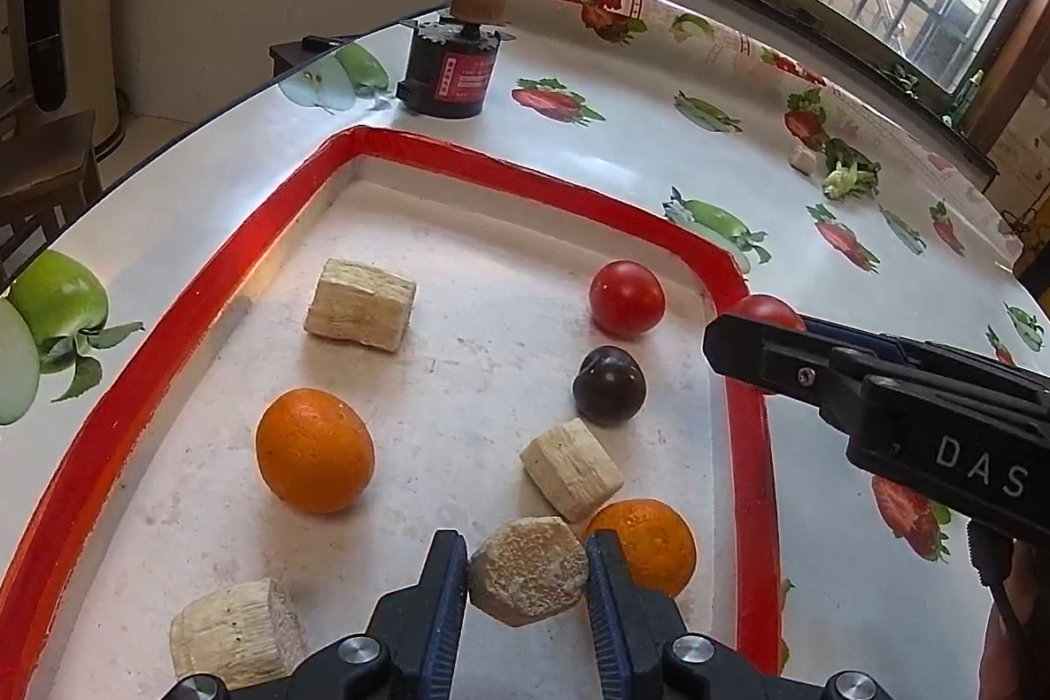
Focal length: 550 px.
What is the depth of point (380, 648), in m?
0.075
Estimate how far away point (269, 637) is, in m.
0.101
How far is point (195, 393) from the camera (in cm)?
16.2
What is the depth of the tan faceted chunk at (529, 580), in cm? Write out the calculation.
Real span ≈ 2.3 cm
Opposite edges: (510, 521), (543, 619)
Span in the image = √((543 − 510)² + (619 − 521)²) = 103 px
Distance = focal length × real span ÷ span in the image = 550 × 2.3 ÷ 103 = 12.3 cm
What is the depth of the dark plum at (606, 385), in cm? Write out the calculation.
Real span ≈ 2.7 cm
Opposite edges: (577, 371), (643, 404)
Span in the image = √((643 − 577)² + (404 − 371)²) = 74 px
Distance = focal length × real span ÷ span in the image = 550 × 2.7 ÷ 74 = 20.1 cm
